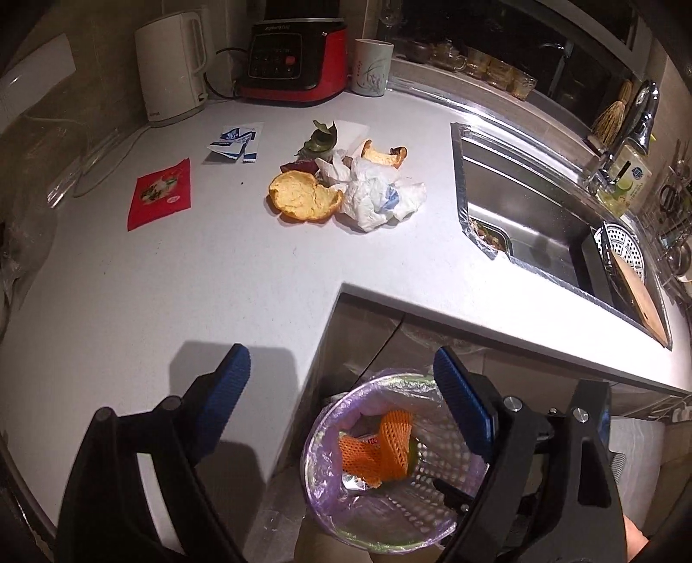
1. Is the red packet at pixel [161, 192] more than 40 centimeters from where the picture was taken?
no
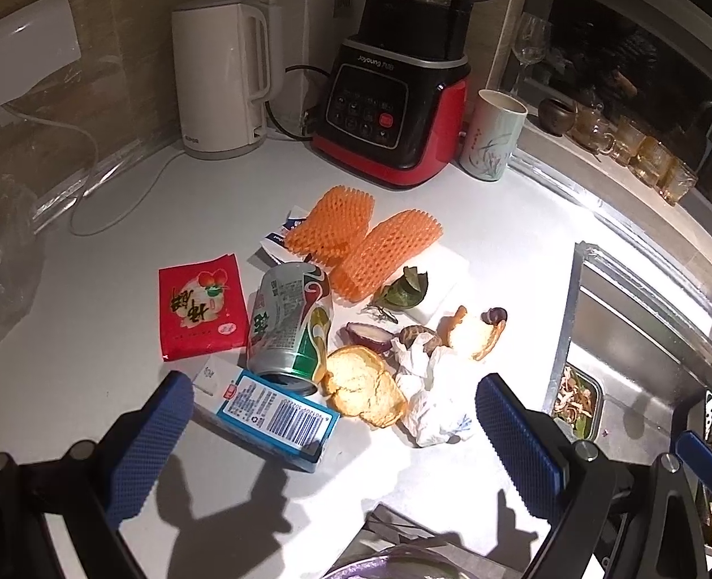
2. Is the crushed green can at pixel [292, 326] more than 10 centimeters from where the picture was taken?
yes
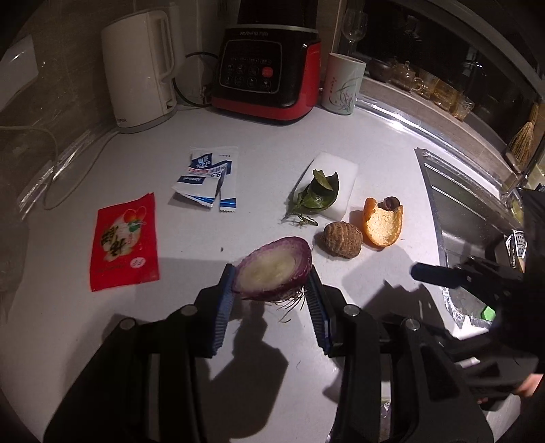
3. Is the brown taro root at pixel [342, 244] more than 10 centimeters from where the picture was taken?
yes
